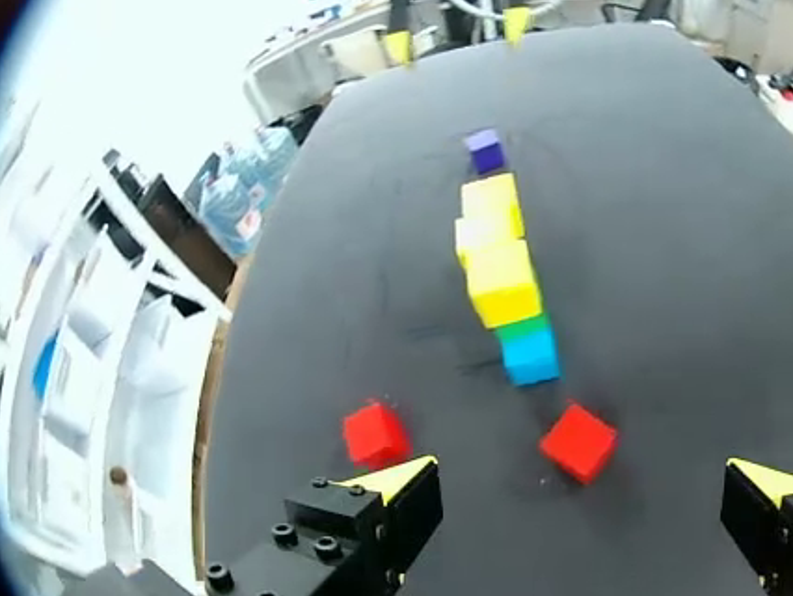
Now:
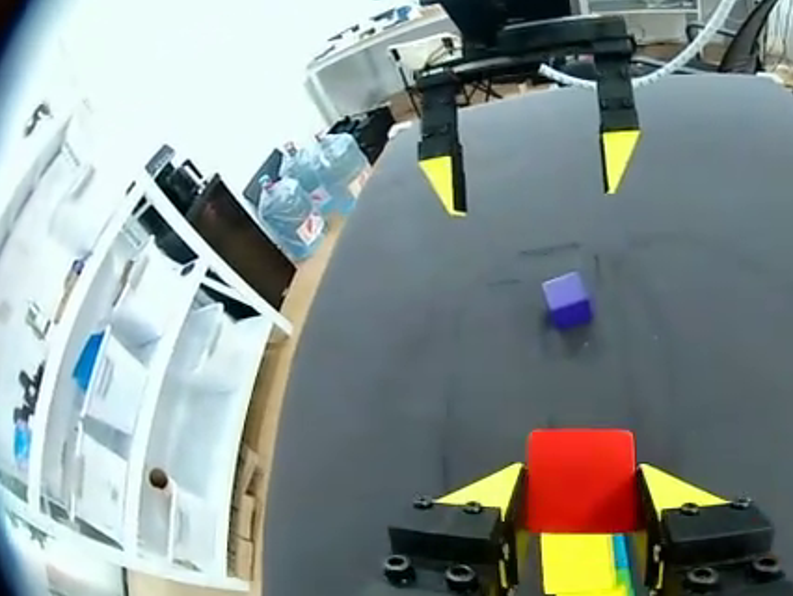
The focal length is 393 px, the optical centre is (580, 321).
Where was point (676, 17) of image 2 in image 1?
[594, 2]
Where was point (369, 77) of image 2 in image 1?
[302, 81]
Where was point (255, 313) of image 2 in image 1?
[201, 308]
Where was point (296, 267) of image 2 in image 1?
[237, 264]
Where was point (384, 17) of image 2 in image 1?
[318, 16]
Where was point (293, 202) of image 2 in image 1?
[232, 197]
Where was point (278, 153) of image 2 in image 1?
[216, 157]
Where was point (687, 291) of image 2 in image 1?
[585, 141]
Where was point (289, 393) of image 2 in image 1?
[246, 277]
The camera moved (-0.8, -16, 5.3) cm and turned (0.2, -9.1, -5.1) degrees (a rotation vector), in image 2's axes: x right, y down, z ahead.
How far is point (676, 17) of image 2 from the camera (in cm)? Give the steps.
Match in image 1: (594, 2)
Lens distortion: too large to triangulate
Estimated depth: about 188.9 cm
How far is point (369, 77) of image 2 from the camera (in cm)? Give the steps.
Match in image 1: (302, 81)
Lens distortion: too large to triangulate
Estimated depth: about 235.3 cm
